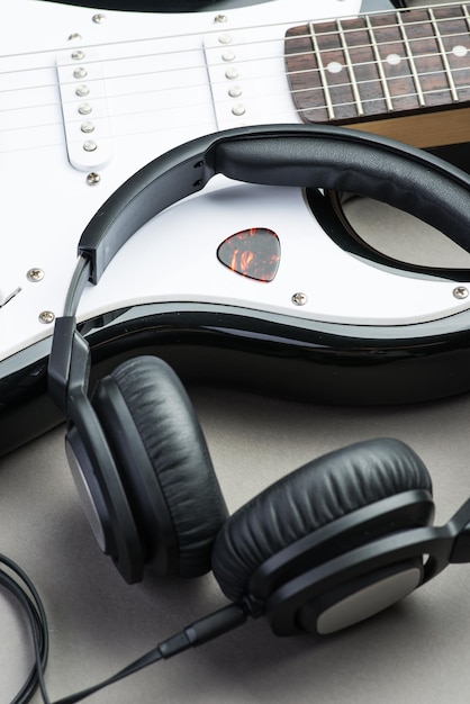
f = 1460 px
ok so the headphone ear cup located at 162,465 or the fret wire located at 322,74, which is the big one
Reply in plain English.
Taking the headphone ear cup located at 162,465 and the fret wire located at 322,74 at their real sizes, the bigger is the headphone ear cup.
I'd like to know the width of the guitar pick located at 252,253. Roughly is fine. Reply in plain English.
The physical width of the guitar pick located at 252,253 comes out to 1in.
Depth-wise, the fret wire located at 322,74 or the headphone ear cup located at 162,465: which comes first? Reply in plain English.
Between the fret wire located at 322,74 and the headphone ear cup located at 162,465, the one more in the foreground is the headphone ear cup.
